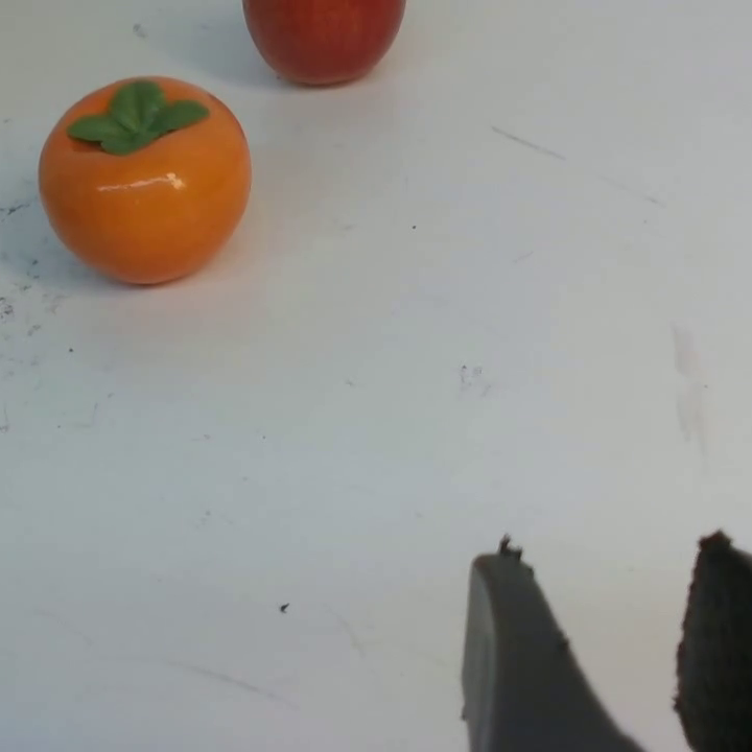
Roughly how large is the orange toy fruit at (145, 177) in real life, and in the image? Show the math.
Physical span ~ 8.1 cm
Edge pixels: (78, 256), (214, 97)
Span in pixels = sqrt((214 - 78)**2 + (256 - 97)**2) = 209 px
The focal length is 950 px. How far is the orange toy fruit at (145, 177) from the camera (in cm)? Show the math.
Distance from the camera = focal length * physical span / span in pixels = 950 * 8.1 / 209 = 36.8 cm
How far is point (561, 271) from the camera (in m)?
0.355
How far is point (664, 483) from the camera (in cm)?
27.7
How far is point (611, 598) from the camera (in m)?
0.252
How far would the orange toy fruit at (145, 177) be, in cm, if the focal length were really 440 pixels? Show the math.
Distance from the camera = focal length * physical span / span in pixels = 440 * 8.1 / 209 = 17.1 cm
